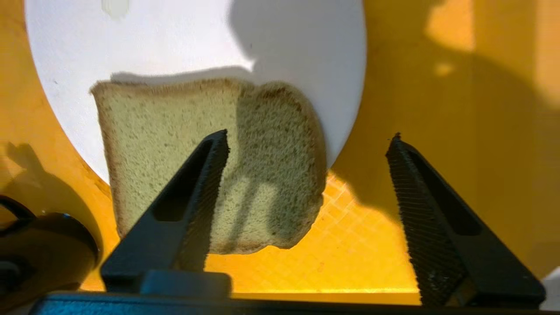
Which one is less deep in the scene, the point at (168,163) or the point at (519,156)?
point at (519,156)

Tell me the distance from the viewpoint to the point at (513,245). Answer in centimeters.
15.1

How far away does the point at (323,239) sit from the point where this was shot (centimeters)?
19.7

